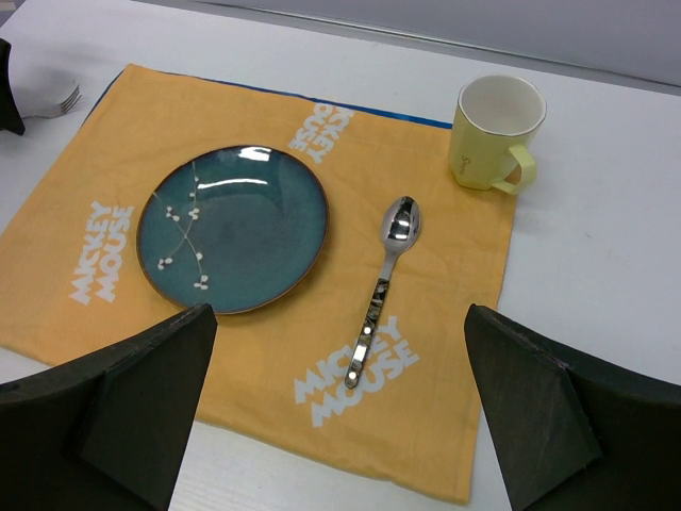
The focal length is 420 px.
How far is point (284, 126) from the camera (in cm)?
54.7
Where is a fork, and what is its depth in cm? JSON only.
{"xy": [48, 112], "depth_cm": 58.3}
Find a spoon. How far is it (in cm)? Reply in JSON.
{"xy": [400, 226], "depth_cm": 45.1}
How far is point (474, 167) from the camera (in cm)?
44.3
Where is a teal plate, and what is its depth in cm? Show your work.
Position in the image: (232, 228)
Edges: (145, 274), (321, 186)
Apparent size = sqrt((321 - 145)^2 + (274 - 186)^2) = 197 px
Real size ≈ 21.2 cm
Distance from the camera = focal length * real size / apparent size = 420 * 21.2 / 197 = 45.2 cm
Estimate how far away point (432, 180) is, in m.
0.50
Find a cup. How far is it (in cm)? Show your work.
Position in the image: (500, 114)
Edges: (488, 188), (506, 76)
Apparent size = sqrt((506 - 488)^2 + (188 - 76)^2) = 113 px
Real size ≈ 11.7 cm
Distance from the camera = focal length * real size / apparent size = 420 * 11.7 / 113 = 43.5 cm
